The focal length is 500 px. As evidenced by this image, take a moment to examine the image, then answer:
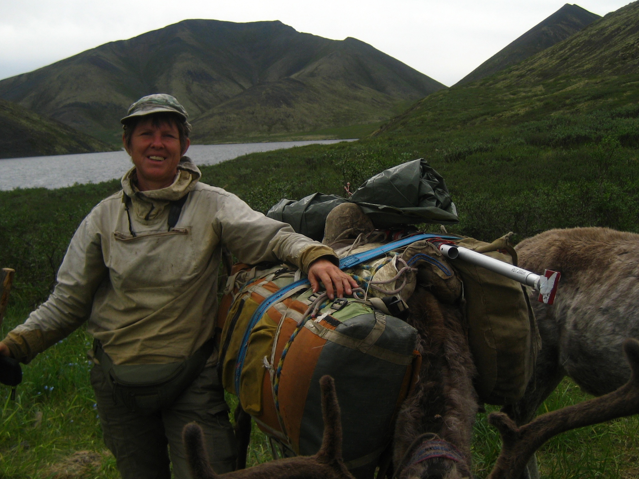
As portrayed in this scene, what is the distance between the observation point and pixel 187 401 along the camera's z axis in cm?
280

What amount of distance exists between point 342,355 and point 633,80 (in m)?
49.6

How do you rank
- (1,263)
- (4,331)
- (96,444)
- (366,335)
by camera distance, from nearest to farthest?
(366,335) → (96,444) → (4,331) → (1,263)

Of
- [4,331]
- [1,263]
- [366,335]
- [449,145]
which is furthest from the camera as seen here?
[449,145]

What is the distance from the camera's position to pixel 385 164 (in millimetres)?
14765

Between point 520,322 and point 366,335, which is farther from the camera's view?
point 520,322

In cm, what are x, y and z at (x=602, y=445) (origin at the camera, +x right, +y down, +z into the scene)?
(248, 181, 419)

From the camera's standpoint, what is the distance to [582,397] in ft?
16.4

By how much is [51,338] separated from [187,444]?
181 centimetres

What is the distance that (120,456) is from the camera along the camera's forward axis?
295cm

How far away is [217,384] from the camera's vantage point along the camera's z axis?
285 centimetres

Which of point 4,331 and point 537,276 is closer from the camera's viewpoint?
point 537,276

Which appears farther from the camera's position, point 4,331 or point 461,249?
point 4,331

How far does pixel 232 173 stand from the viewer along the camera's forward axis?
97.0 feet

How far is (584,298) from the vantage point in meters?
3.48

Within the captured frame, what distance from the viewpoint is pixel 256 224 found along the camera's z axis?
2.84m

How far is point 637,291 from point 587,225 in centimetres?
653

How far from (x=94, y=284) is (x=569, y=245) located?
3.34 m

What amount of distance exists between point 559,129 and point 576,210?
1795cm

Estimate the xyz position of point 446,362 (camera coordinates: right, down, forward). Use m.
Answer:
(0.62, 0.60, 2.37)

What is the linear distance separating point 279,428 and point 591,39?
8505 cm

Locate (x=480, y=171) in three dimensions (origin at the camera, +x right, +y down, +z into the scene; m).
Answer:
(5.98, -2.51, 18.06)

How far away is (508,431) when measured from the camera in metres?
1.67
